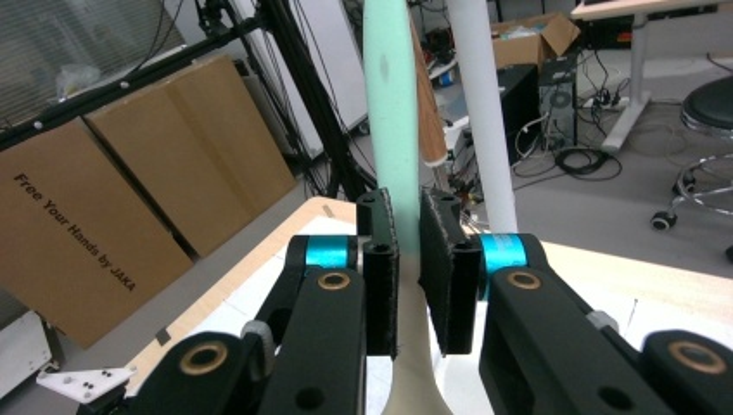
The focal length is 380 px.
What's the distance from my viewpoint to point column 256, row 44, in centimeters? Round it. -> About 146 cm.
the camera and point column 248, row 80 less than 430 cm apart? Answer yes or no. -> Yes
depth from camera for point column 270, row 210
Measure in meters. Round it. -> Depth: 2.31 m.
